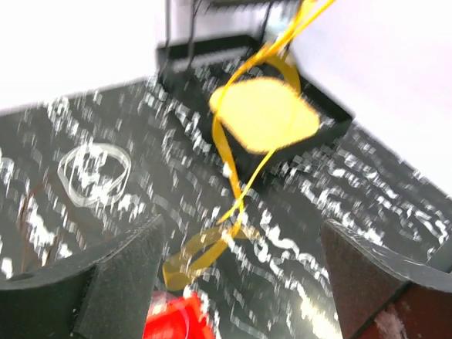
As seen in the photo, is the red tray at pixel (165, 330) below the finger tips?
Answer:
yes
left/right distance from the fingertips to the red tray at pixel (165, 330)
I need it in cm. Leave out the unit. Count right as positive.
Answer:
-10.5
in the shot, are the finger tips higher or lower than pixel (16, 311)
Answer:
higher
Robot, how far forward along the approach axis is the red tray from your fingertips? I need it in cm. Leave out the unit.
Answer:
2.8
